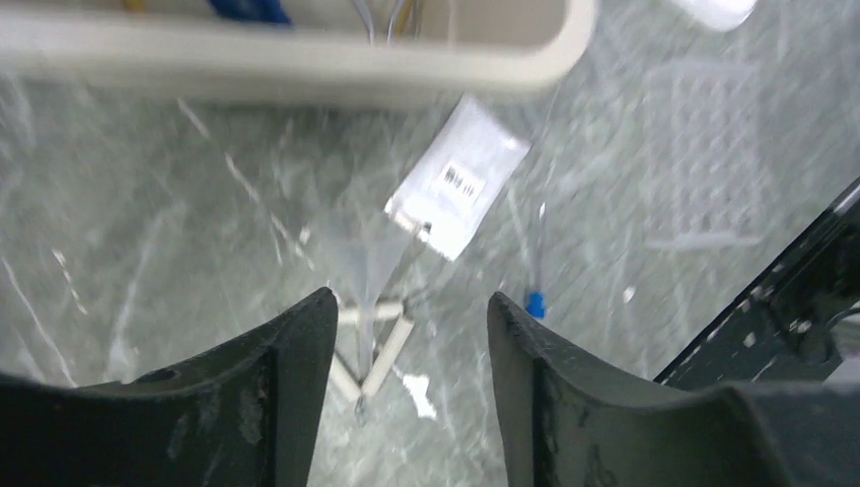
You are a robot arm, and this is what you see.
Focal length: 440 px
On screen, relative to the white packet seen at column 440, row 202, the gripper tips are lower.
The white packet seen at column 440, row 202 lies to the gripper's right.
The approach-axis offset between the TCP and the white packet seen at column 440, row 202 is 0.124m.
